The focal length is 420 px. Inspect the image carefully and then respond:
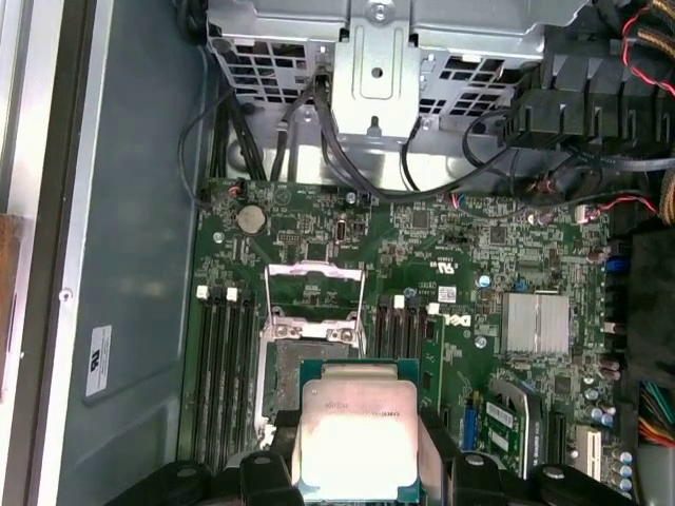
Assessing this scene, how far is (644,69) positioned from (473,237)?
13.9 centimetres

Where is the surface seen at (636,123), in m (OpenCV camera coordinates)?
(0.174, -0.077, 0.239)

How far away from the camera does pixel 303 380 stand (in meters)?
0.154

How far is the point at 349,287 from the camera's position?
0.995 feet

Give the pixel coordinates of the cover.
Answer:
[314, 270]

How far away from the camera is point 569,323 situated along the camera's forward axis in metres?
0.294

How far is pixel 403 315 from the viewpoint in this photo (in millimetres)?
296

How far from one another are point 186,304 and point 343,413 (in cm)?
18.2

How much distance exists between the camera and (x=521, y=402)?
9.29 inches

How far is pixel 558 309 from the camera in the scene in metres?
0.295

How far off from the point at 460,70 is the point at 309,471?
23.6 cm

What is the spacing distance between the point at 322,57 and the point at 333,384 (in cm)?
19.3

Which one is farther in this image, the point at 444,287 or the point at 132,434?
the point at 444,287

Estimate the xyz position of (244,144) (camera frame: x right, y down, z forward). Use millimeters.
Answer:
(-70, -86, 320)

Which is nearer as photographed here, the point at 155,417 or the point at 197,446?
the point at 155,417

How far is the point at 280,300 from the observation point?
0.991 feet

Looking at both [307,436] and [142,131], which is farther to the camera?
[142,131]

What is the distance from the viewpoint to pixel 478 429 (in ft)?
0.918
